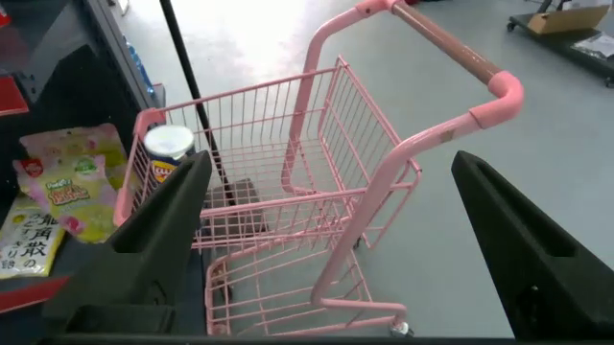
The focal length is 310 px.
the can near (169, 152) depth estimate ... 0.44 metres
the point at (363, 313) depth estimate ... 0.97 metres
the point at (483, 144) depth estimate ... 1.67 metres
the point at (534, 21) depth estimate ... 2.33 metres
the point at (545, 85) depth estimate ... 2.05 metres
